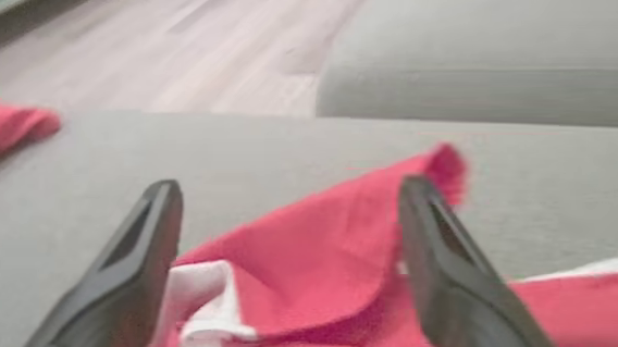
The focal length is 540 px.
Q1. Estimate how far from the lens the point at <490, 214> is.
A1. 32.9 cm

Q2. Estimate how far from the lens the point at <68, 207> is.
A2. 42.0 cm

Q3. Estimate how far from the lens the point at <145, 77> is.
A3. 161.7 cm

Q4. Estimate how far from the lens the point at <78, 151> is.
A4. 50.5 cm

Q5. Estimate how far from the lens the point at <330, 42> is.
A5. 158.1 cm

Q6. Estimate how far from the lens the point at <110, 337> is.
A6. 8.0 cm

